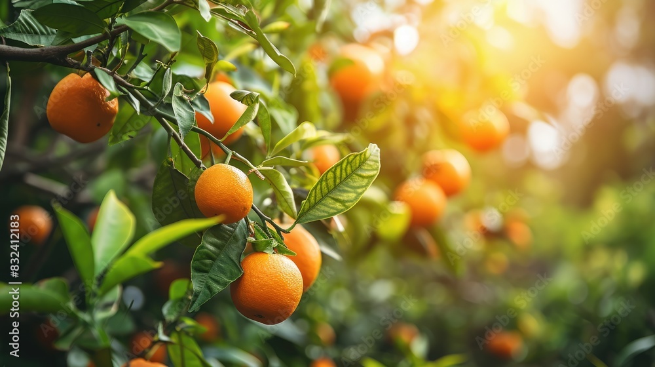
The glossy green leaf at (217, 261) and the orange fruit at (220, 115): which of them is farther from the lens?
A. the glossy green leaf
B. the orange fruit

B. the orange fruit

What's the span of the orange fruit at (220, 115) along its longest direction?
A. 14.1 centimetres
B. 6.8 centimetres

B. 6.8 centimetres

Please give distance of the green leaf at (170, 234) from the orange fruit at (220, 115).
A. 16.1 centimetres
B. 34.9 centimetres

A. 16.1 centimetres

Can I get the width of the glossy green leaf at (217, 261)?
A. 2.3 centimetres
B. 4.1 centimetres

B. 4.1 centimetres

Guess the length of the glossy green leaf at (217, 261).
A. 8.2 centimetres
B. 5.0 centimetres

A. 8.2 centimetres

